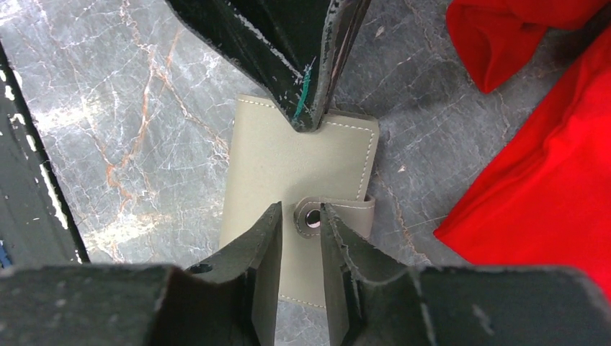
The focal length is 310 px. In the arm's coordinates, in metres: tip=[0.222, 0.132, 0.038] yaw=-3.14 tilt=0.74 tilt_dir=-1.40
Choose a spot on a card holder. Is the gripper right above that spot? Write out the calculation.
Card holder: pixel (306, 169)
Where the gripper would land: (302, 205)
Error right in the picture ≈ 0.002 m
Error up in the picture ≈ 0.018 m
Picture right, in the arm's axes = (cos(yaw), sin(yaw)) = (cos(-3.14), sin(-3.14)) = (-1.000, -0.002)
Picture up, in the arm's axes = (-sin(yaw), cos(yaw)) = (0.002, -1.000)
Move = error right * picture right + error up * picture up = 0.002 * (-1.000, -0.002) + 0.018 * (0.002, -1.000) = (-0.002, -0.018) m
Target = tip + move = (0.222, 0.132) + (-0.002, -0.018) = (0.220, 0.114) m
Length of the move = sqrt((-0.002)^2 + (-0.018)^2) = 0.018 m
Lined up (within 0.02 m)? 0.018 < 0.02, so yes
